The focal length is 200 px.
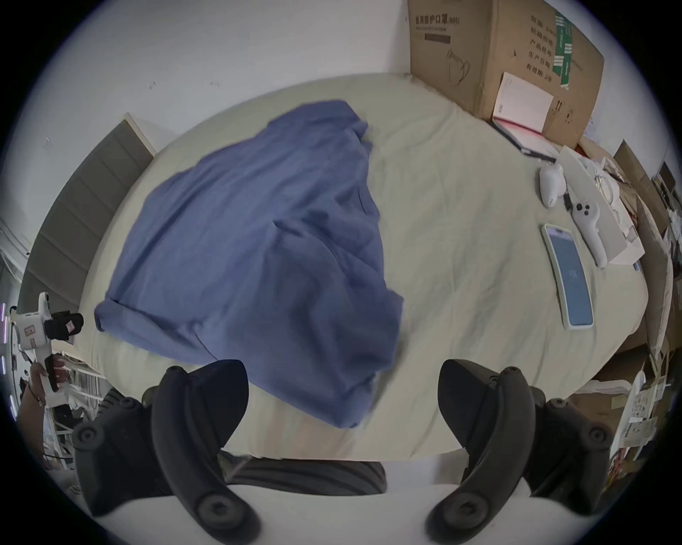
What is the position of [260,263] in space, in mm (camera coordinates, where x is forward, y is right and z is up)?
(211, -89, 10)

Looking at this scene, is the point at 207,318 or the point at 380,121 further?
the point at 380,121

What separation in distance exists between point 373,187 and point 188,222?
312 mm

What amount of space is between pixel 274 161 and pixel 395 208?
228 millimetres

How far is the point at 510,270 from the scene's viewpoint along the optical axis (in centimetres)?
17.9

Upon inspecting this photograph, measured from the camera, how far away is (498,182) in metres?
0.235

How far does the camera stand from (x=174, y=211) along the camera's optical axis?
1.008ft

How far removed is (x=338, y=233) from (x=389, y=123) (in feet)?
0.980

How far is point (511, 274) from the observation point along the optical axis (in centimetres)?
17.7

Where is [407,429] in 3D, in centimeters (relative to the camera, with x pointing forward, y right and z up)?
(13.5, 5.8, -13.7)

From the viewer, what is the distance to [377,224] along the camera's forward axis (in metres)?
0.224

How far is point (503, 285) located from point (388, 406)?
173 mm

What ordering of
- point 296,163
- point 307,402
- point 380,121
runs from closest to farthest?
point 307,402 → point 296,163 → point 380,121

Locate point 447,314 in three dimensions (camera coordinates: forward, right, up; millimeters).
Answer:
(173, 101, -40)

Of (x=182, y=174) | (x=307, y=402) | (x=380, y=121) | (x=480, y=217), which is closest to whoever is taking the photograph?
(x=307, y=402)

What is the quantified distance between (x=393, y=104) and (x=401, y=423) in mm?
613

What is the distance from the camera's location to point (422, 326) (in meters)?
0.172

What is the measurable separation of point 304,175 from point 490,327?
307mm

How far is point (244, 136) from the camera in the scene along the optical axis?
16.19 inches

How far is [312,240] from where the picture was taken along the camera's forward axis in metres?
0.214

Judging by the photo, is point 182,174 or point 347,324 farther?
point 182,174

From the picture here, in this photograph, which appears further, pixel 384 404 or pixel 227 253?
pixel 227 253

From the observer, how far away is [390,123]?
0.329 meters
